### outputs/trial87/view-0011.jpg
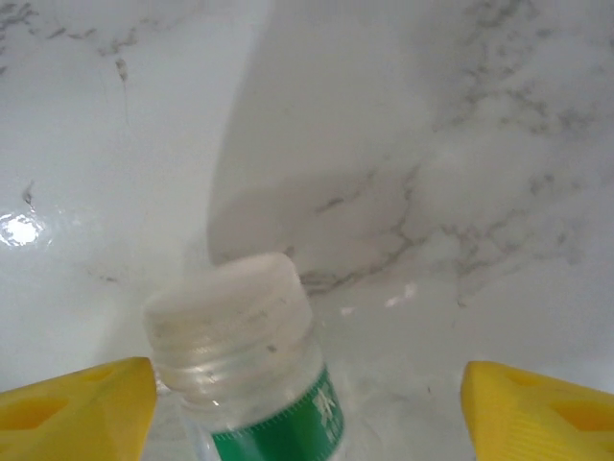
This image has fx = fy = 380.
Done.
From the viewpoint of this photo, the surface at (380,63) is 10.7 cm away.
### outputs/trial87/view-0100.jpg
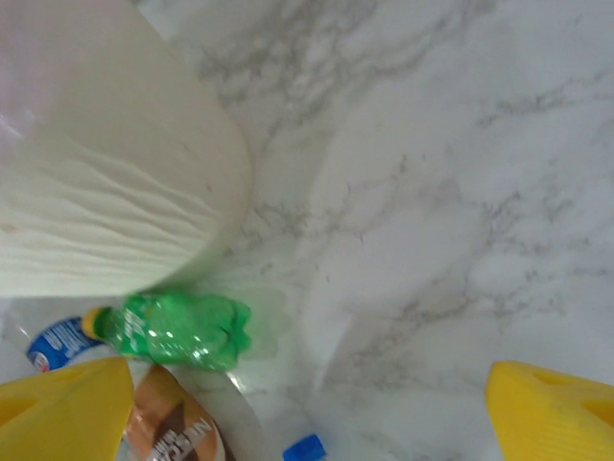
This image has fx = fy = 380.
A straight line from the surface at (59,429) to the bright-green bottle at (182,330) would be 23.8 cm long.
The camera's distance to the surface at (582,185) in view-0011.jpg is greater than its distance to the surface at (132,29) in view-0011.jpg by 2.6 cm.
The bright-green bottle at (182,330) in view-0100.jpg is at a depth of 29.7 cm.
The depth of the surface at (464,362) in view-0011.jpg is 13.6 cm.
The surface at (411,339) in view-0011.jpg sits 13.1 cm from the camera.
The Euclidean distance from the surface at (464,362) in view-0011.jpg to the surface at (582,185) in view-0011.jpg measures 7.2 cm.
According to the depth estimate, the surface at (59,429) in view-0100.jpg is 6.8 cm from the camera.
